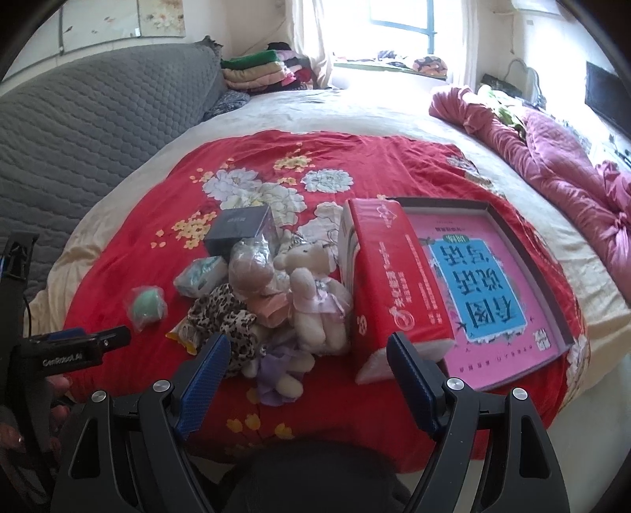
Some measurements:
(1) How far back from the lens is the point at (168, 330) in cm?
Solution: That's 26.0 centimetres.
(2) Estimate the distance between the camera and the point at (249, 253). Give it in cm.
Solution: That's 25.1 centimetres.
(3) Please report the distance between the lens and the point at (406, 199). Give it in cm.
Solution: It's 36.6 centimetres away.
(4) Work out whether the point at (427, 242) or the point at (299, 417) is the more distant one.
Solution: Probably the point at (427, 242).
